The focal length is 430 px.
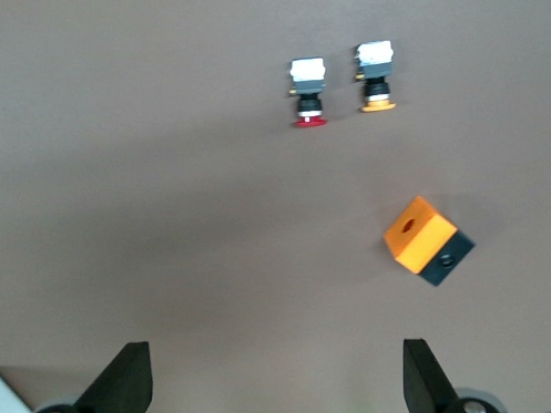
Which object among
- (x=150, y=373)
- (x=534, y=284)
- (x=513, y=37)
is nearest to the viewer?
(x=150, y=373)

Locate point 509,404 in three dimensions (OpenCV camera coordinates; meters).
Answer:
(0.364, 0.309, 0.648)

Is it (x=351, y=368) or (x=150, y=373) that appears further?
(x=351, y=368)

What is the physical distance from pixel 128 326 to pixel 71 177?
221 mm

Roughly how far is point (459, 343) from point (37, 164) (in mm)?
623

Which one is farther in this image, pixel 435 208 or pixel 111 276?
pixel 111 276

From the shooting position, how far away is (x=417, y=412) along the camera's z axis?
12.8 centimetres

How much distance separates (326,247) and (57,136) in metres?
0.365

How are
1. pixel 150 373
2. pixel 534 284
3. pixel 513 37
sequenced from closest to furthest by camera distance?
pixel 150 373 → pixel 513 37 → pixel 534 284

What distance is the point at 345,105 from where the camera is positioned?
1.676 ft

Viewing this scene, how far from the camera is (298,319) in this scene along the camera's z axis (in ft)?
2.003

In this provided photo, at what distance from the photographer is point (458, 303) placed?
1.948 feet

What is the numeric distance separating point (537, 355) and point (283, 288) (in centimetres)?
39.6

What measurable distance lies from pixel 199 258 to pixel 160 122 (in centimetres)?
18.5

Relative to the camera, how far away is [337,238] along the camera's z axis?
56.8 centimetres

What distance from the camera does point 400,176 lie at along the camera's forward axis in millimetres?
537

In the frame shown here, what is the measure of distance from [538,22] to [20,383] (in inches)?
33.38

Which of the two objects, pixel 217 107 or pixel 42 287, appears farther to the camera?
pixel 42 287

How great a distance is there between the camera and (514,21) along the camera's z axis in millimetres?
471

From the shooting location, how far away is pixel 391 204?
0.550 metres

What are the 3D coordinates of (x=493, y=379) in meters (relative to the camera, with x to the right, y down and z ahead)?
(0.331, 0.263, 0.633)

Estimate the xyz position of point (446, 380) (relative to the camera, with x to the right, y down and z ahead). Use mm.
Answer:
(48, 49, 118)

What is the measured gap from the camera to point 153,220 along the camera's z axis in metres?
0.569
